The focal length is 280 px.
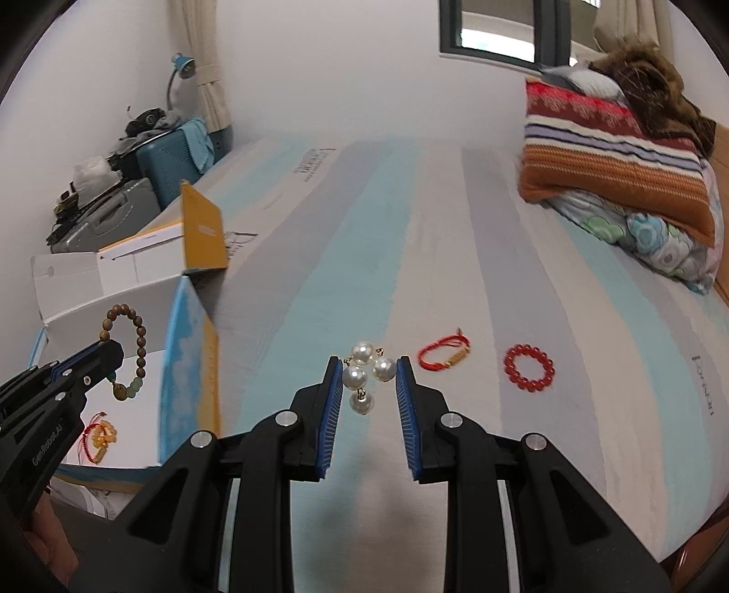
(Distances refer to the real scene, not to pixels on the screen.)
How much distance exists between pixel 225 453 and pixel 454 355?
0.312m

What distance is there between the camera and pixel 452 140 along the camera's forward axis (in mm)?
991

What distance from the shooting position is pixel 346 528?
7.79 inches

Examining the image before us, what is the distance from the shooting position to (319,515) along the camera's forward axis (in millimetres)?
207

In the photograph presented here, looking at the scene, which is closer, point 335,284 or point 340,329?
point 340,329

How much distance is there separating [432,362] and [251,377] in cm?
22.7

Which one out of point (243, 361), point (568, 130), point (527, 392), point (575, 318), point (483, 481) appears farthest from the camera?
point (568, 130)

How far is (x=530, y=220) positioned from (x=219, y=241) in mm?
733

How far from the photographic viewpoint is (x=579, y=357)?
1.069ft

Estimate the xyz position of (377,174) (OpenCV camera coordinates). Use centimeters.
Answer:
(1.4, -38.0, 81.4)

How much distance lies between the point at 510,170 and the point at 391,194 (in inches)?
19.67

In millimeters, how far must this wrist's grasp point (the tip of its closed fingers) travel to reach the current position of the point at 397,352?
224

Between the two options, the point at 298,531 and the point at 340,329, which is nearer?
the point at 298,531

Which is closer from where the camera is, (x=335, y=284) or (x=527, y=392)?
(x=527, y=392)

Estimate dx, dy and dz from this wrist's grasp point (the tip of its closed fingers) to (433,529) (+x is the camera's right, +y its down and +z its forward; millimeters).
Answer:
(56, 183, 65)

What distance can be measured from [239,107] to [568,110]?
1.325m

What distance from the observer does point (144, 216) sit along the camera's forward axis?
2.444ft

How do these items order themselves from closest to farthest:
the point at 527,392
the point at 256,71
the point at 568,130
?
the point at 527,392
the point at 568,130
the point at 256,71

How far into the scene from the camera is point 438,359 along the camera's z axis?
1.108 ft

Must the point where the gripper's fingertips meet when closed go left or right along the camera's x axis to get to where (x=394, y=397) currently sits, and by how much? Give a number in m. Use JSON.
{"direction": "right", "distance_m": 0.023}

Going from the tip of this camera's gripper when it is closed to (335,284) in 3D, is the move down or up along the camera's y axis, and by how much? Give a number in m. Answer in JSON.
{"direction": "up", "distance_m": 0.057}

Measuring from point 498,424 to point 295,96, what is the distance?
1.298m

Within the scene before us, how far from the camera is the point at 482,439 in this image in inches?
2.58

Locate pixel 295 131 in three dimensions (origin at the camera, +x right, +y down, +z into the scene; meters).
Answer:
(-0.341, -0.738, 1.058)

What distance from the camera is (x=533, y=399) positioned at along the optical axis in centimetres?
28.8

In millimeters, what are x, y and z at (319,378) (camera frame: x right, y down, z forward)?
(-63, 96, 321)

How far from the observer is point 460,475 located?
2.09 inches
